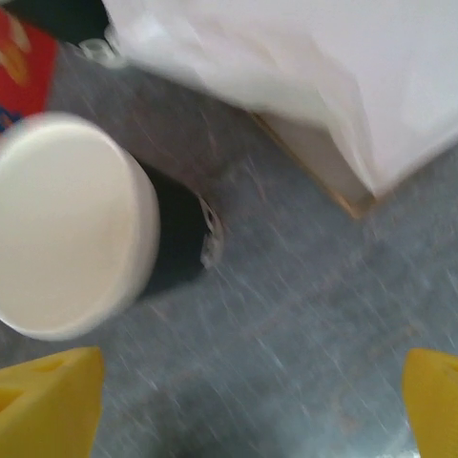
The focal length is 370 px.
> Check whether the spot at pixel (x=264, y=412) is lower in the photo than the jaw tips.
Yes.
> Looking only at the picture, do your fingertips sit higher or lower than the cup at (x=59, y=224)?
Lower.
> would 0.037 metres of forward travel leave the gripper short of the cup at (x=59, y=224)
Yes.
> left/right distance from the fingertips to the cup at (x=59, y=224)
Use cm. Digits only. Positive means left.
+7.8
